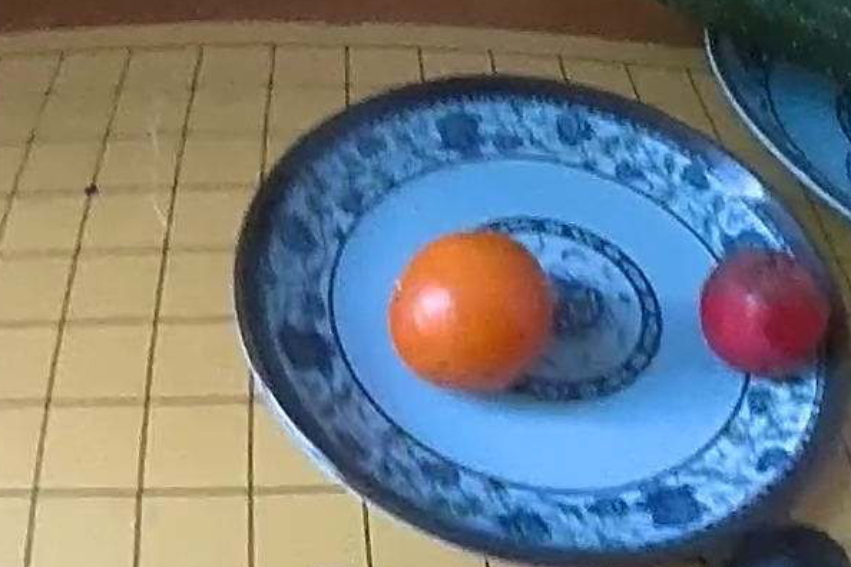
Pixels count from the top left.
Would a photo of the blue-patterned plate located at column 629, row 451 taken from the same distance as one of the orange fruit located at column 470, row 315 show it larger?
yes
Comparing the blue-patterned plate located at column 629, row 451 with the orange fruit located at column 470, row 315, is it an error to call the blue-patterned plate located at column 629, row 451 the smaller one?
yes
